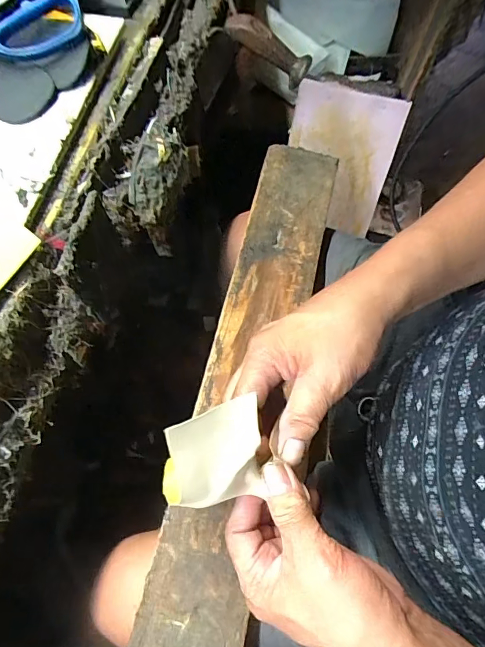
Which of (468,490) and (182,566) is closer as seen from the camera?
(468,490)

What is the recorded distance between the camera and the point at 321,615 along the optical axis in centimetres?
21.5

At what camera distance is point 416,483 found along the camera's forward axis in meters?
0.289

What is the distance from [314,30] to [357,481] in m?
0.655

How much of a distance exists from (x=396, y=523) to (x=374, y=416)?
11.9cm

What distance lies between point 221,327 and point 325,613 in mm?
284

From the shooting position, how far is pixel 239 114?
0.779m

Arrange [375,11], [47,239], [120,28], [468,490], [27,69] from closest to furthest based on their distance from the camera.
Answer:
[468,490]
[47,239]
[27,69]
[120,28]
[375,11]

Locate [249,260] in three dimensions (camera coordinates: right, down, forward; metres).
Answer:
(0.007, -0.065, 0.485)

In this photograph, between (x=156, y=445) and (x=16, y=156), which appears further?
(x=156, y=445)

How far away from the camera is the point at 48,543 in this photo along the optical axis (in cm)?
75.7

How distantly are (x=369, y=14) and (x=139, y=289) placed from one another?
62.7 centimetres

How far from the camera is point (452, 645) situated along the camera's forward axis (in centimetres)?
22.6

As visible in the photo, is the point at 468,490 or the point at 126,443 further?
the point at 126,443

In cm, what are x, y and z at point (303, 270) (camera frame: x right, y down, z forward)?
(6.7, -5.4, 48.8)

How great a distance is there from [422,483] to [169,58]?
1.425 ft

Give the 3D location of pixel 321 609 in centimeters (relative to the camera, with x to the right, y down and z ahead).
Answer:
(4.4, 15.8, 21.6)

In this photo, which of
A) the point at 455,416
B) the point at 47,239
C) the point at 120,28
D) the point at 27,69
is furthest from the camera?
the point at 120,28

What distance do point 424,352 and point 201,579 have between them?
0.256 m

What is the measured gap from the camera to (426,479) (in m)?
0.283

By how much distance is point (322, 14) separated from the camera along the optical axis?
2.315ft

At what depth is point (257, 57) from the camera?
1.835 feet

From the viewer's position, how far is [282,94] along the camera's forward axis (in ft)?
2.500
